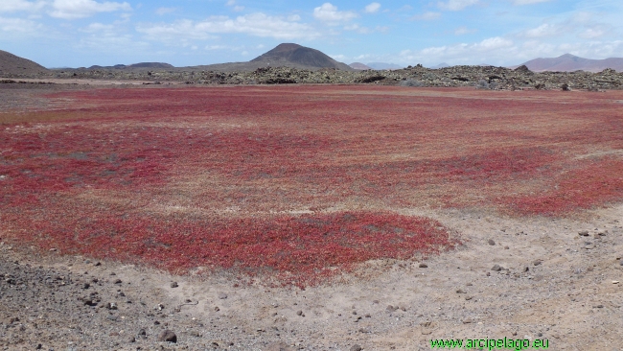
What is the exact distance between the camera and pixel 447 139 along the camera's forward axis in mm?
20547

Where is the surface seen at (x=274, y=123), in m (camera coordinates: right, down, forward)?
(-2.12, -3.00, 25.67)

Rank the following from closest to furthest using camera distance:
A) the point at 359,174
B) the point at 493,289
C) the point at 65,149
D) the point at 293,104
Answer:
the point at 493,289 < the point at 359,174 < the point at 65,149 < the point at 293,104

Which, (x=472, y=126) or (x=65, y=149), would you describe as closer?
(x=65, y=149)

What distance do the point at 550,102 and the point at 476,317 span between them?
3911cm

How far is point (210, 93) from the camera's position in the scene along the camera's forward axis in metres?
47.7

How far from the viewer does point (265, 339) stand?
582cm

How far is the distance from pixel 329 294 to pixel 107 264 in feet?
13.1

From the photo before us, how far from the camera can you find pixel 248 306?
267 inches

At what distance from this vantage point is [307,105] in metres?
35.0

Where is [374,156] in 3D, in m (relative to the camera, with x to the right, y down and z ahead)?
(2.39, -0.71, 17.00)

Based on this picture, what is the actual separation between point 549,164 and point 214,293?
13.2m

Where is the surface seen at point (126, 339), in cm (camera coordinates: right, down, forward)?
(-229, 202, 554)

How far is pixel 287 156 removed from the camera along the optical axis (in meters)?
17.0

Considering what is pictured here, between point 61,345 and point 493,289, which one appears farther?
point 493,289

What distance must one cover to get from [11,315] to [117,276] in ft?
6.49

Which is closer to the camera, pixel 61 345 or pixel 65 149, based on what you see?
pixel 61 345

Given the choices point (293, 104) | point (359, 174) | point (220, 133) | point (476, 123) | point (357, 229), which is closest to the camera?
point (357, 229)

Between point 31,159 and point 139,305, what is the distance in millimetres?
11713

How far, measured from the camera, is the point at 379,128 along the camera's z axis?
24250 millimetres

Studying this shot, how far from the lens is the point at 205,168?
49.0 feet

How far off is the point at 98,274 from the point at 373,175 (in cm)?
895

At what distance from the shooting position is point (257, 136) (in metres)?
21.2
